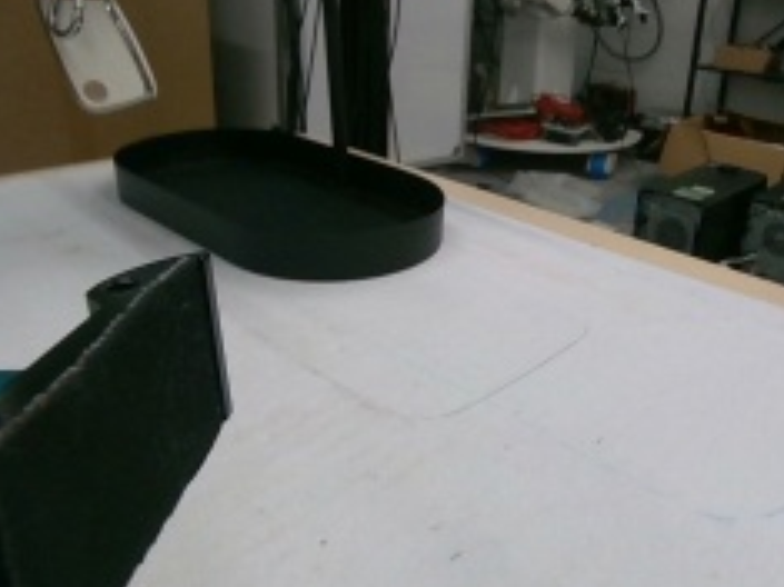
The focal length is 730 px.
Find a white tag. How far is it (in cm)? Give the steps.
Position in the image: (98, 51)
Endpoints: (50, 41), (124, 10)
Apparent size = √((124 - 50)² + (41 - 10)²) = 80 px
Actual size ≈ 4.0 cm
Depth = focal length × actual size / apparent size = 730 × 4.0 / 80 = 36.5 cm
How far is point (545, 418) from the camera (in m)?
0.32
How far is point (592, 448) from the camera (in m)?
0.30
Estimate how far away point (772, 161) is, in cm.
241.7
